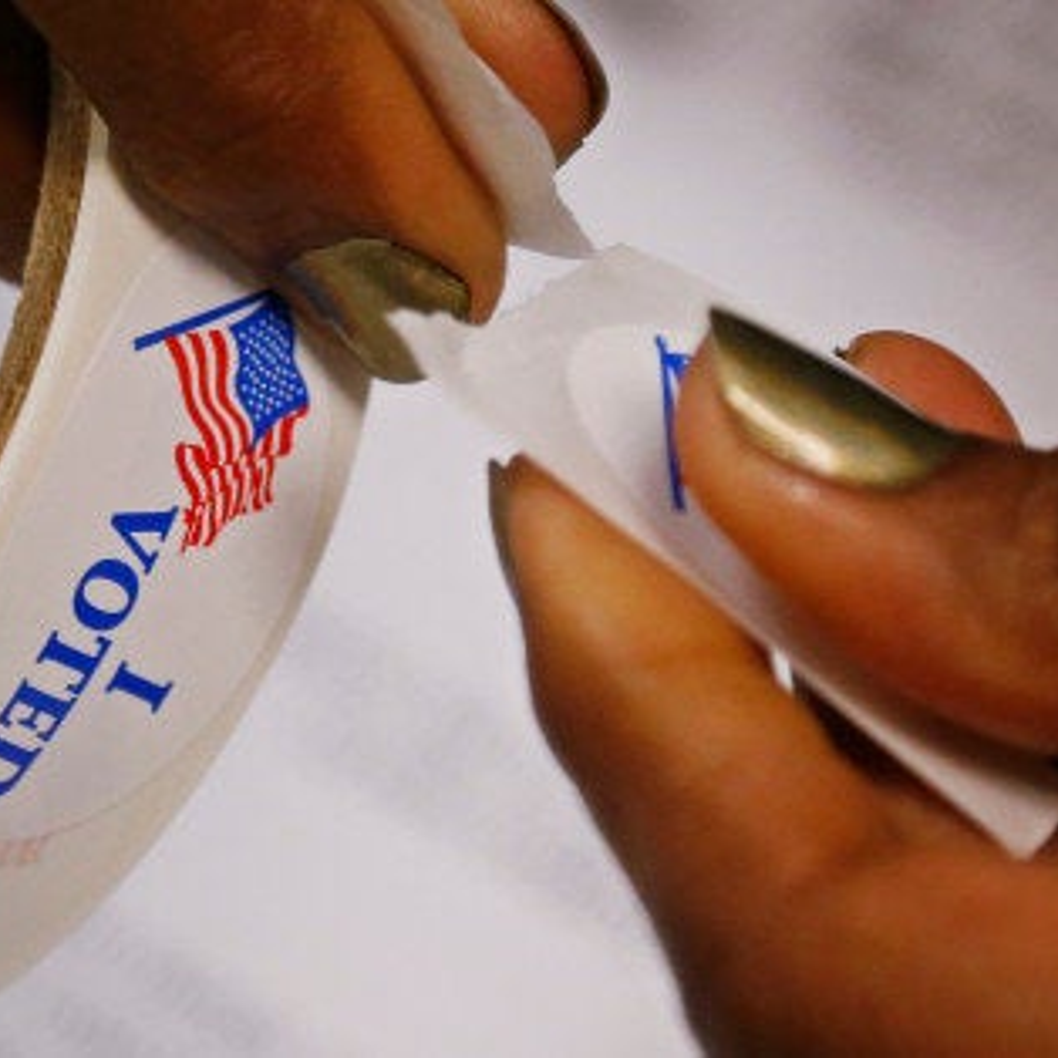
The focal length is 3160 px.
> Not the pixel distance, the real one: how far is pixel (x=901, y=641) from the peeled sticker at (x=628, y=470)?
a. 2.5 centimetres
b. 1.4 centimetres
a
> the depth at the peeled sticker at (x=628, y=470)?
a. 46.3 centimetres
b. 23.5 centimetres
c. 11.9 centimetres
d. 6.0 centimetres
b
> Of pixel (x=227, y=803) and pixel (x=850, y=837), which is a longer way from the camera?
a. pixel (x=227, y=803)
b. pixel (x=850, y=837)
a
> the camera and pixel (x=901, y=641) less than 38 centimetres apart?
a. No
b. Yes
b
> Depth of pixel (x=726, y=813) from the viewer?
a. 48.6 centimetres
b. 22.1 centimetres
c. 234.8 centimetres
d. 106.8 centimetres
b
